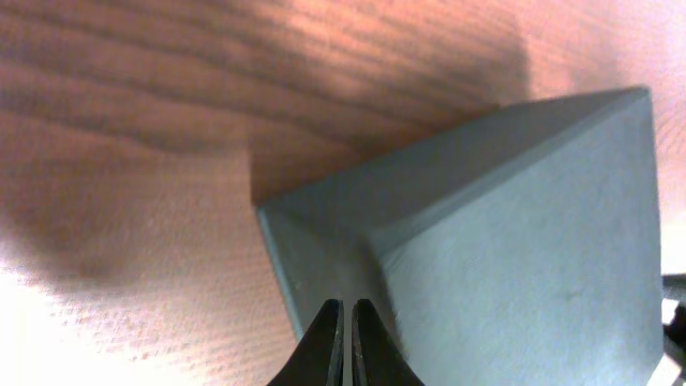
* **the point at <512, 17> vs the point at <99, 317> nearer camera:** the point at <99, 317>
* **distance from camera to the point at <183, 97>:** 13.1 centimeters
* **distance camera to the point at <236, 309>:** 15.1 centimeters
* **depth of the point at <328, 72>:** 16.7 centimeters
